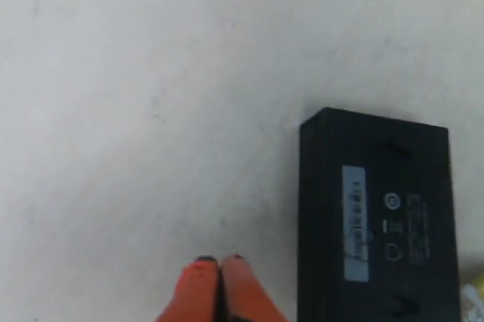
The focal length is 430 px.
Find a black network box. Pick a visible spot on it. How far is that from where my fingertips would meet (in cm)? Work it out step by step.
Where the fingertips would meet: pixel (221, 287), depth ≈ 12.0 cm
Black network box: pixel (378, 283), depth ≈ 14.3 cm
Forward = object depth − fingertip depth = 14.3 − 12.0 = 2.3 cm
Right of the fingertips ≈ 5.2 cm
Down from the fingertips ≈ 0.5 cm
Straight-line distance = √(forward² + right² + down²) = √(2.3² + 5.2² + 0.5²) = 5.7 cm
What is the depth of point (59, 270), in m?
0.141
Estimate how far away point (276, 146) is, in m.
0.170
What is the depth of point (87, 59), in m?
0.158
